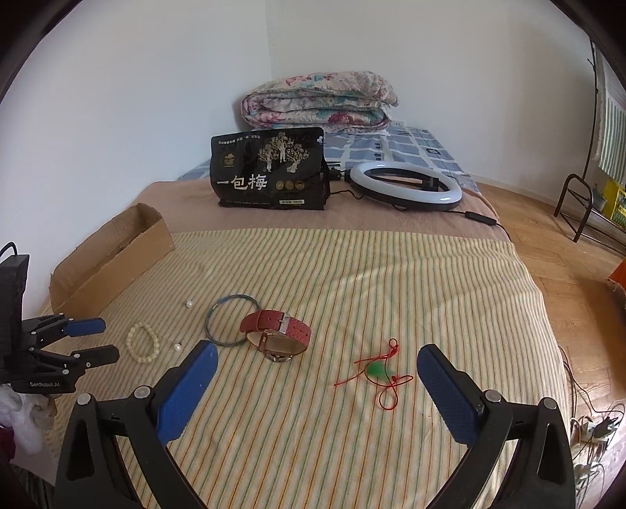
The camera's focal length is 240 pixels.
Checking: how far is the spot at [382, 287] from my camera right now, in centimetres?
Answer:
28.1
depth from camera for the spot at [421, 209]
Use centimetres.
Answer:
40.3
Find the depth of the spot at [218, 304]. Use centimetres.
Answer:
27.8
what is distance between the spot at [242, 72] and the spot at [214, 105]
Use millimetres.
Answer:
346
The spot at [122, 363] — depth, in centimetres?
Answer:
21.3
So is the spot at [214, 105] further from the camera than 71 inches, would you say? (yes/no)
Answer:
No.
